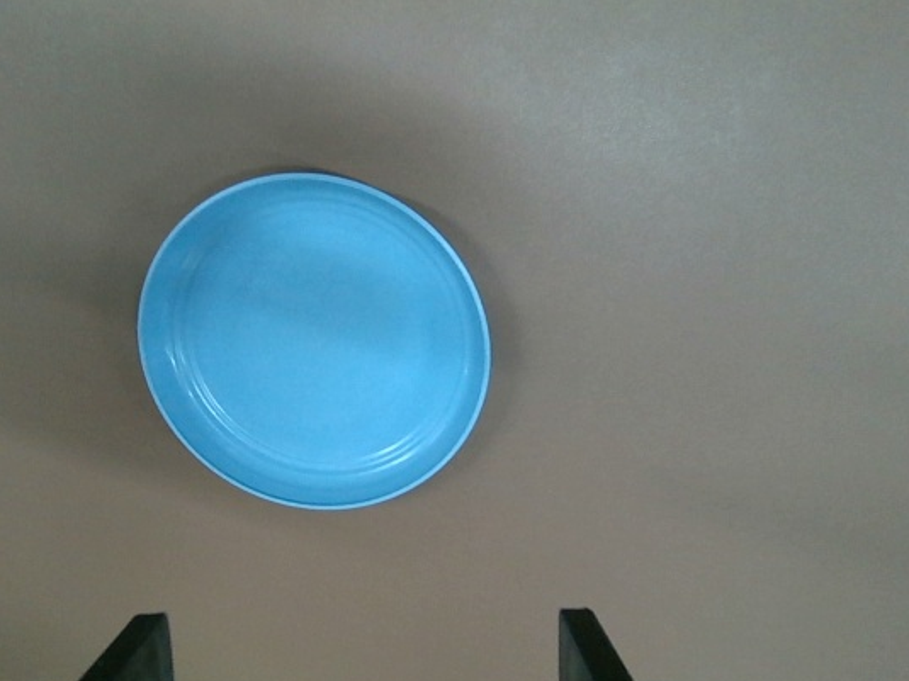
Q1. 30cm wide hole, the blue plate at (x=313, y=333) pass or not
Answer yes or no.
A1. Yes

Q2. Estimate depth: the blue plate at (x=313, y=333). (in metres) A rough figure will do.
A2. 0.38m

